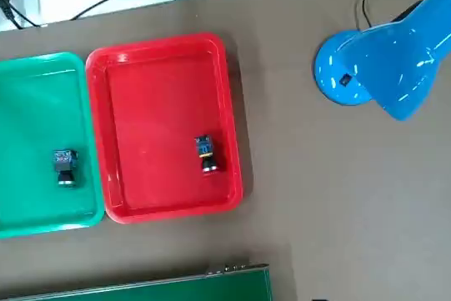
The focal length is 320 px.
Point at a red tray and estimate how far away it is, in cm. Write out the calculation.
Pixel: (161, 92)
Opposite edges: (153, 40), (176, 216)
Size in the image = √((176 - 153)² + (216 - 40)²) = 177 px
Actual size ≈ 32.7 cm
Distance from the camera = focal length · actual size / size in the image = 320 · 32.7 / 177 = 59.1 cm
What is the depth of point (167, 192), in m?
0.633
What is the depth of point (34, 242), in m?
0.648
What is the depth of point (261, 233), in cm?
63.3
